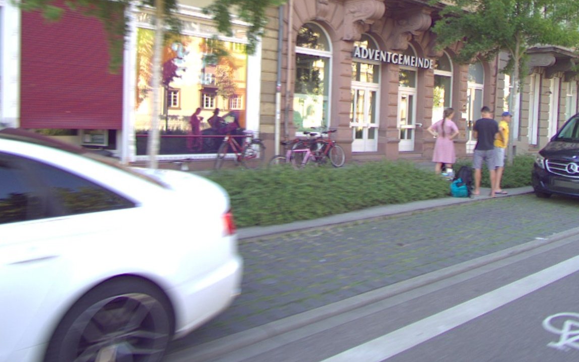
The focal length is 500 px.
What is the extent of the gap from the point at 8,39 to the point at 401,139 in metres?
12.1

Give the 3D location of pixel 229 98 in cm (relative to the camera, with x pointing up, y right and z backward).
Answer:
(204, -155, -1279)

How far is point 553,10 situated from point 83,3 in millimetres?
10757

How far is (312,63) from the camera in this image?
1634cm

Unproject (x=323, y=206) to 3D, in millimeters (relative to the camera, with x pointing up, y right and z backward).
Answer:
(-346, 504, -7464)

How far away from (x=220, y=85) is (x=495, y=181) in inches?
266

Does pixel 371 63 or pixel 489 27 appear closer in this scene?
pixel 489 27

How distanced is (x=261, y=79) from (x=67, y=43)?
16.0 ft

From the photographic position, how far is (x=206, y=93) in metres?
12.3

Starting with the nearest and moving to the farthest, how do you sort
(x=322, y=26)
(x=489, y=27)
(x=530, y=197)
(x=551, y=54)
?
(x=530, y=197) < (x=489, y=27) < (x=322, y=26) < (x=551, y=54)

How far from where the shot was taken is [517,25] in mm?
12072

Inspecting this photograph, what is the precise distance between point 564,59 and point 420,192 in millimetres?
18636

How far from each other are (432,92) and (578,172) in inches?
341

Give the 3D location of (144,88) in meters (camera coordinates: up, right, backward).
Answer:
(2.02, -3.30, -11.25)

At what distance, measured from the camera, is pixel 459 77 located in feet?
63.2

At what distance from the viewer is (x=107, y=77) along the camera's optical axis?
1058 cm

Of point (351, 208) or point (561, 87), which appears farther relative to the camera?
point (561, 87)

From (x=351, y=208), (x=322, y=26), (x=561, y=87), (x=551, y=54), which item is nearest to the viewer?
(x=351, y=208)

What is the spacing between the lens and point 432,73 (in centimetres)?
1790

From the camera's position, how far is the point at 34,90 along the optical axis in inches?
382

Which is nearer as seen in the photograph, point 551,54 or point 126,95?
point 126,95

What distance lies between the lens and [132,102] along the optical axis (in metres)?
10.8

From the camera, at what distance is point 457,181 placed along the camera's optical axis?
9856mm
